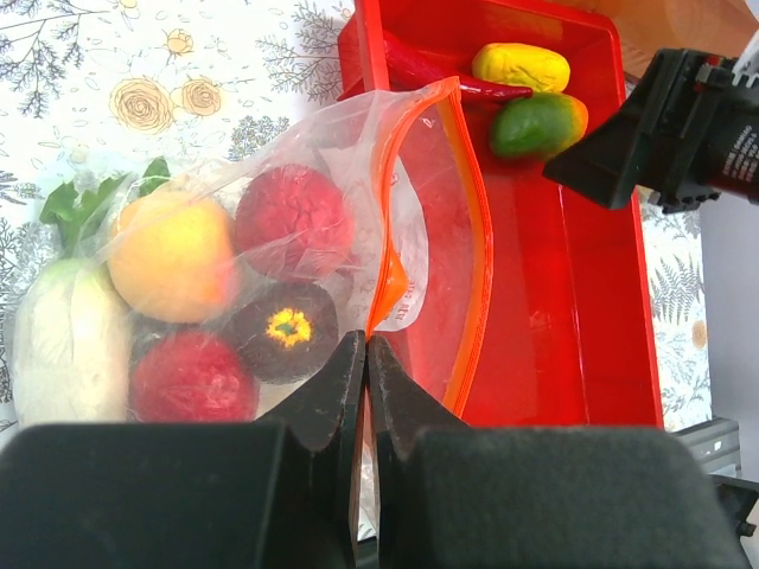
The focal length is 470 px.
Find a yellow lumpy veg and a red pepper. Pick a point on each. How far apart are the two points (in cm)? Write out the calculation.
Yellow lumpy veg: at (506, 64), depth ≈ 41.5 cm
Red pepper: at (409, 68), depth ≈ 38.2 cm
Difference in the image plane ≈ 9.2 cm
Depth difference = 41.5 − 38.2 = 3.3 cm
Straight-line distance = √(difference in the image plane² + depth difference²) = √(9.2² + 3.3²) = 9.8 cm
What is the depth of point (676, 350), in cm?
62.4
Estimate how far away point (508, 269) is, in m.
0.463
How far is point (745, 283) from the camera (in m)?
0.662
